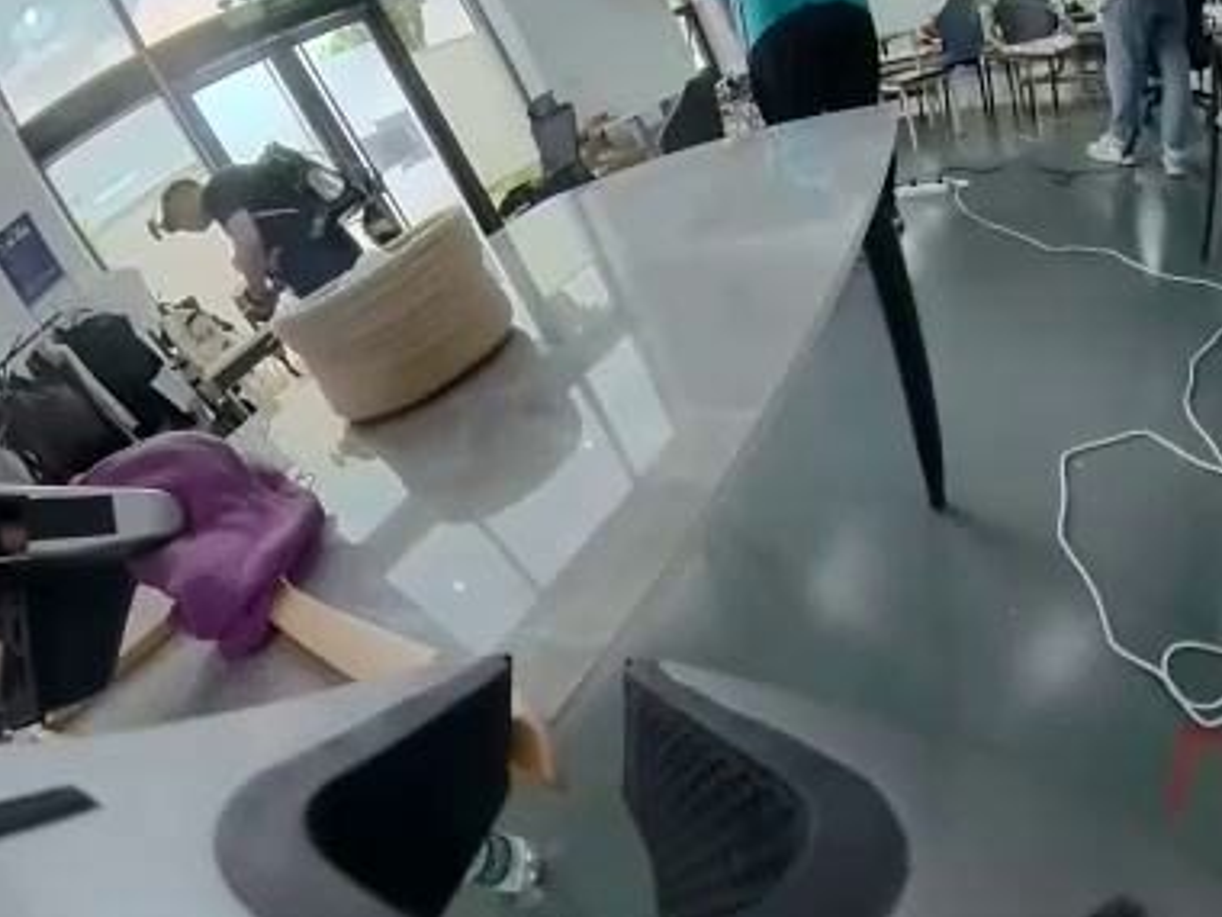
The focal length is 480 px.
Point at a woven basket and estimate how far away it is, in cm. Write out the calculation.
Position in the image: (416, 313)
Edges: (364, 263), (443, 384)
Span in pixels = √((443 - 364)² + (384 - 263)²) = 145 px
Physical span ≈ 8.7 cm
Depth = focal length × physical span / span in pixels = 480 × 8.7 / 145 = 28.8 cm
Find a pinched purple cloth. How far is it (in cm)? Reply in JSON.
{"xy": [252, 529], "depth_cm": 21.4}
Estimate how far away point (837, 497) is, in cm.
97.0
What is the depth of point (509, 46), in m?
3.546
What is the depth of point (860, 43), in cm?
118.3
